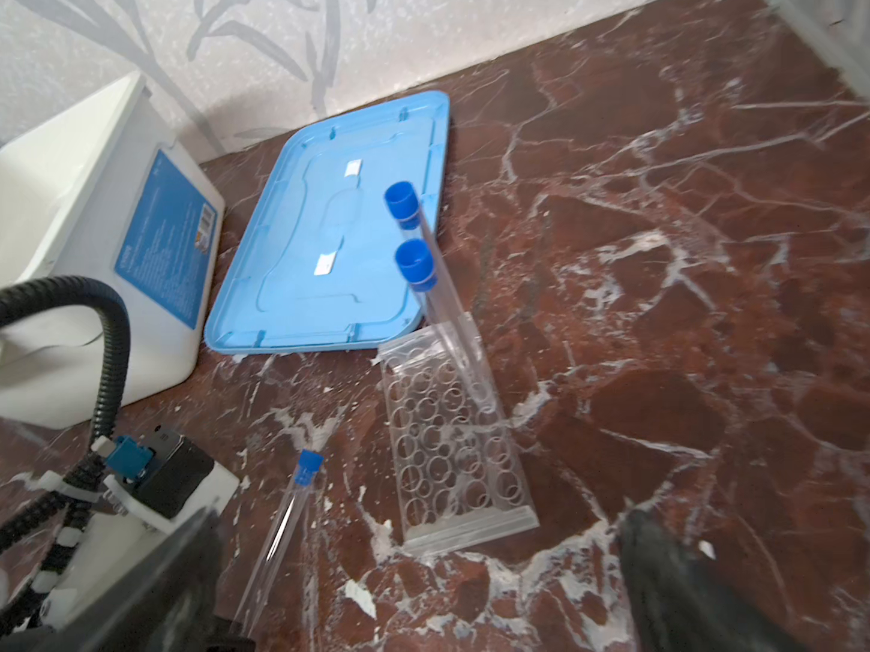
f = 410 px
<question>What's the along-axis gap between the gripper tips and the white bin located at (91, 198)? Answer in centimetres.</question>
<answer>around 28.8 cm</answer>
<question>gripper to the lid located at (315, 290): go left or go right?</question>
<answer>left</answer>
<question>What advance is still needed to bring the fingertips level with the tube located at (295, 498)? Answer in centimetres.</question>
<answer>around 15.2 cm</answer>
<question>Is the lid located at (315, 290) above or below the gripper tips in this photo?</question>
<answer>above</answer>
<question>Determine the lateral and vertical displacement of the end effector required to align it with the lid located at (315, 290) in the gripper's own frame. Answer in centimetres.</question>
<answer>9.7 cm to the left and 9.6 cm down</answer>
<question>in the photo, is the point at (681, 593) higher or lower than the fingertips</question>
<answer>lower</answer>
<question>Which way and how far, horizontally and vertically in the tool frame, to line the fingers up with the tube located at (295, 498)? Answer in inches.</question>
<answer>3.5 in to the left and 7.2 in down</answer>
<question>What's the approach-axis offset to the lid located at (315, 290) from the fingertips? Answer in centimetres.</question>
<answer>around 31.3 cm</answer>
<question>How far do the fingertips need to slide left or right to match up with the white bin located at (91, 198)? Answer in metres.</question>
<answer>0.273 m to the left</answer>
